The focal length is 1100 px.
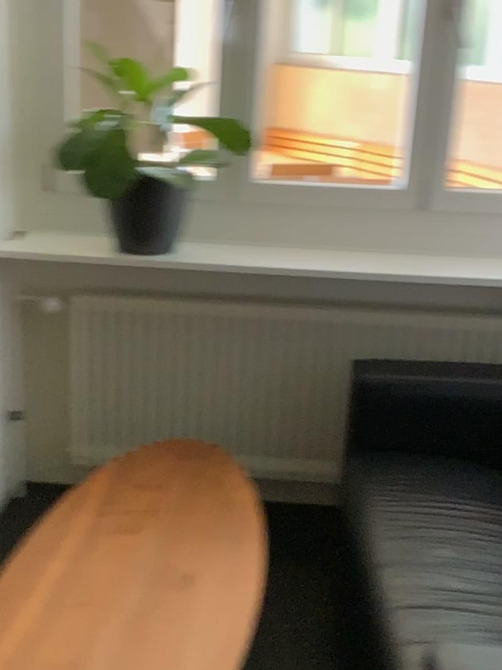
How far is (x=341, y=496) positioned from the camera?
119 inches

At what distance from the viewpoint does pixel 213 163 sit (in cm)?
342

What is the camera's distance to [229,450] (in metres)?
3.61

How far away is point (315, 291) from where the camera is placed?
11.2 ft

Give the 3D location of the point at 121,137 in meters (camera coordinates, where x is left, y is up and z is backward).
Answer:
(0.39, 0.59, -3.29)

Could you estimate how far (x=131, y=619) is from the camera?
7.41 ft

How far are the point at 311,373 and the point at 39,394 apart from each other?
36.1 inches

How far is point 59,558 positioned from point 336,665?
79cm

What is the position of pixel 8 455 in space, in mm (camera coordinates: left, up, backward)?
(843, -419, -3754)

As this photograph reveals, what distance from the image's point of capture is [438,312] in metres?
3.47

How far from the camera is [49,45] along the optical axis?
3651 mm

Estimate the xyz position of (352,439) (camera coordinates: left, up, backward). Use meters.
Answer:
(-0.29, -0.31, -3.19)

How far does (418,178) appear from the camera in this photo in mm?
3559

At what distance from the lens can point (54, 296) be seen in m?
3.54
